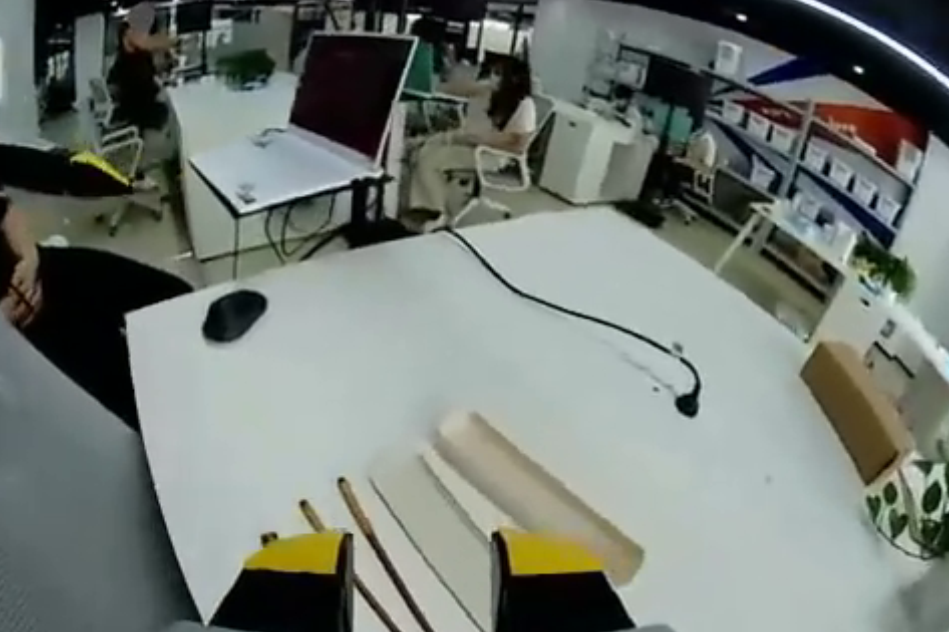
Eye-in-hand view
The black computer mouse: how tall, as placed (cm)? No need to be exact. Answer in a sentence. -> It stands 3 cm high.
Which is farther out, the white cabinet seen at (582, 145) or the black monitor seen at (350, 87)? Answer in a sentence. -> The white cabinet is farther.
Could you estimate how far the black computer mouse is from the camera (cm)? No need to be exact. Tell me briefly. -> Looks like 50 cm.
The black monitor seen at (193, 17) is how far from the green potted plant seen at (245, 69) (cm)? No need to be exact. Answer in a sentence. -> That's roughly 160 cm.
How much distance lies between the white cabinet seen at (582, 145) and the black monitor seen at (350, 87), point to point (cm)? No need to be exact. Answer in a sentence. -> They're about 321 cm apart.
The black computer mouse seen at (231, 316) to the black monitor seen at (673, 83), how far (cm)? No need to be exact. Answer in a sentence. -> That's roughly 437 cm.
